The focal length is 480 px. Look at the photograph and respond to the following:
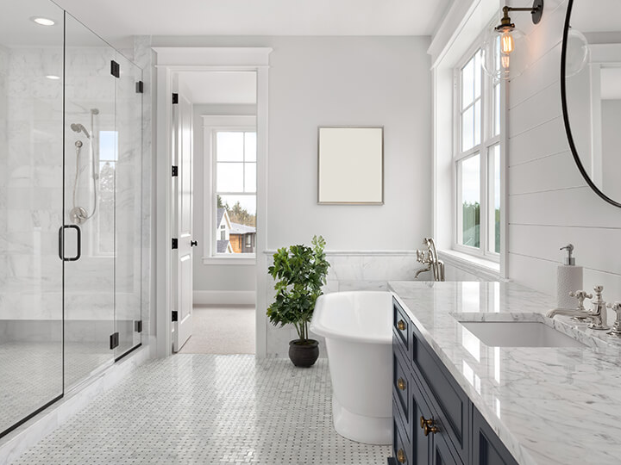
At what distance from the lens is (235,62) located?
3825mm

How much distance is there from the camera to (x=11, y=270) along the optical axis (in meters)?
2.32

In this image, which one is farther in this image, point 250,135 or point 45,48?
point 250,135

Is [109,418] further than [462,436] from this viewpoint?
Yes

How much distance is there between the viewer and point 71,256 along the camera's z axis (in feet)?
9.12

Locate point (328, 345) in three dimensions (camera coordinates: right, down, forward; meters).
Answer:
(0.10, 0.61, 2.58)

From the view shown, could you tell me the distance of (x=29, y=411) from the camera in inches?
96.1

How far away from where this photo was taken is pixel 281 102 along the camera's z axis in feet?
12.6

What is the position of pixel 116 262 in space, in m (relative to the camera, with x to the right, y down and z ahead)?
(-1.34, 0.21, 3.37)

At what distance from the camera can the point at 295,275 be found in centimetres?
349

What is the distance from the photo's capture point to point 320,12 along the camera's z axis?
341cm

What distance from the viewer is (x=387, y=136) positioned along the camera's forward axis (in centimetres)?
383

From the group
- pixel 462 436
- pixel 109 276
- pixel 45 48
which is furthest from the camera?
pixel 109 276

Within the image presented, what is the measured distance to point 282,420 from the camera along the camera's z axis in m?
2.66

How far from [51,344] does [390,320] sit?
2.02 metres

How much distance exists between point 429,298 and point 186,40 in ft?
10.2

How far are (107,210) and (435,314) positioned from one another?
2.51 meters

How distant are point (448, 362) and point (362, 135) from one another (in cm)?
301

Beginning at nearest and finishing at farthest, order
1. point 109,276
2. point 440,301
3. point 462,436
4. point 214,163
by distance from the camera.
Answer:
1. point 462,436
2. point 440,301
3. point 109,276
4. point 214,163

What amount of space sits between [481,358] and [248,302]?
5337 mm

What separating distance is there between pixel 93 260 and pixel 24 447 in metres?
1.12

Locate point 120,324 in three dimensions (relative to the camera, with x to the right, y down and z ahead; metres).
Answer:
(-1.36, 0.66, 3.46)

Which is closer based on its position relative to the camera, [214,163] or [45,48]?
[45,48]
